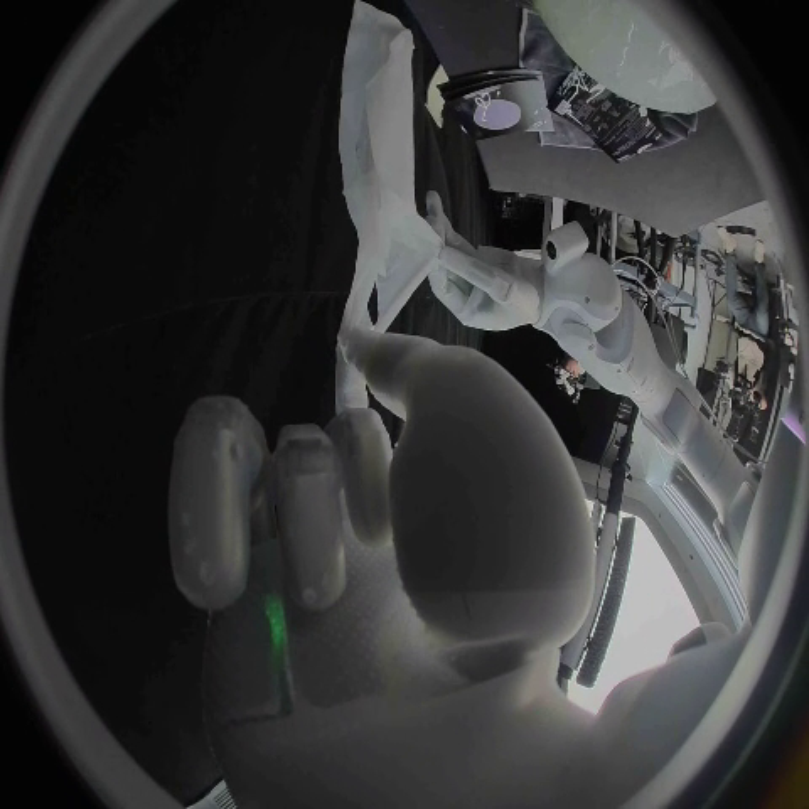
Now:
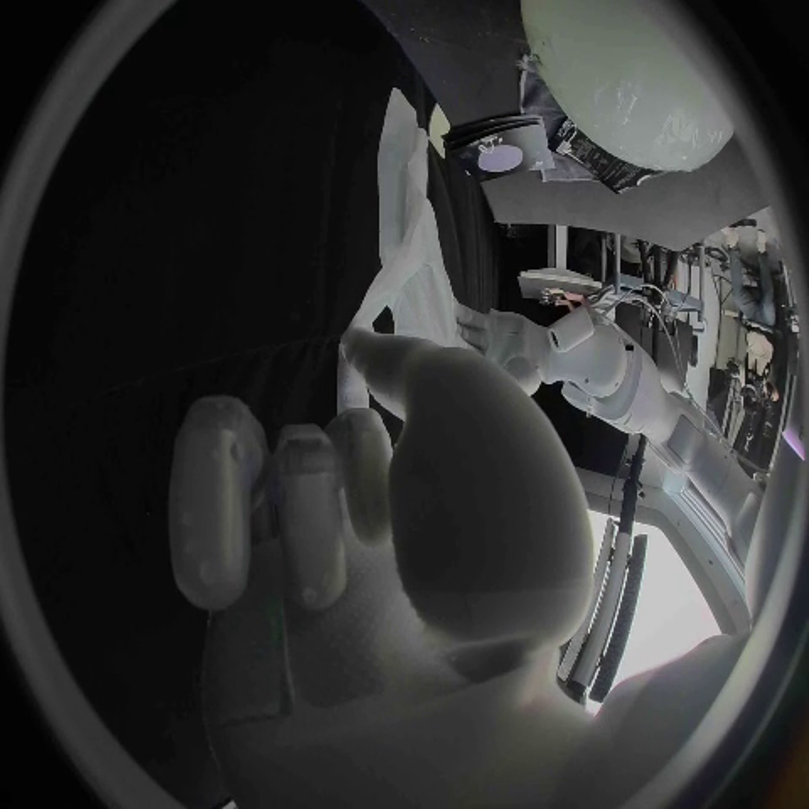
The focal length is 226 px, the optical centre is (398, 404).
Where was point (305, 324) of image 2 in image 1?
[286, 276]
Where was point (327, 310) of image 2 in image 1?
[310, 264]
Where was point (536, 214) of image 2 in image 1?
[533, 184]
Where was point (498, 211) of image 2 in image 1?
[493, 177]
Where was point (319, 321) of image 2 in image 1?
[300, 274]
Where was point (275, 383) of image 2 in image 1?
[251, 336]
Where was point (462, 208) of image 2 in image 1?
[457, 180]
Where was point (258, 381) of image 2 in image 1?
[233, 333]
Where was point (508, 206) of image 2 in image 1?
[504, 172]
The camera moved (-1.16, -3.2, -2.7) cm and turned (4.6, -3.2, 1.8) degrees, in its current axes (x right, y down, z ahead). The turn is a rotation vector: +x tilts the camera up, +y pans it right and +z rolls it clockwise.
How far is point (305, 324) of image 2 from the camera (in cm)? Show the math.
Same point in image 1: (286, 276)
Lens distortion: too large to triangulate
Estimated depth ≈ 46.7 cm
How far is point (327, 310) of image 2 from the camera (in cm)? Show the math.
Same point in image 1: (310, 264)
Lens distortion: too large to triangulate
Estimated depth ≈ 51.1 cm
